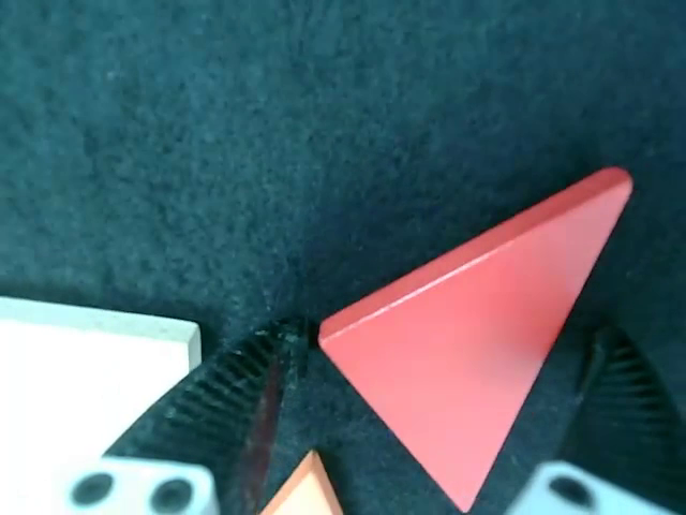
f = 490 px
Along the viewing direction, how far away is the spot at pixel (41, 68)? Measure in inches.
=> Depth: 3.5 inches.
Along the viewing direction, how far away is the red triangle at pixel (473, 354)? Measure in inches.
=> Depth: 4.3 inches.
Along the viewing direction, how far away is the spot at pixel (215, 104)? Measure in inches.
=> Depth: 3.5 inches.
Along the viewing direction, how far away is the spot at pixel (55, 437)? Measure in inches.
=> Depth: 5.1 inches.
Along the viewing direction, how far away is the spot at pixel (459, 186)? Measure in inches.
=> Depth: 3.8 inches.
Along the viewing direction, how far away is the spot at pixel (625, 102)? Measure in inches.
=> Depth: 3.4 inches.
Which is the closer of the two, the spot at pixel (26, 469) or the spot at pixel (38, 54)?
=> Should be the spot at pixel (38, 54).
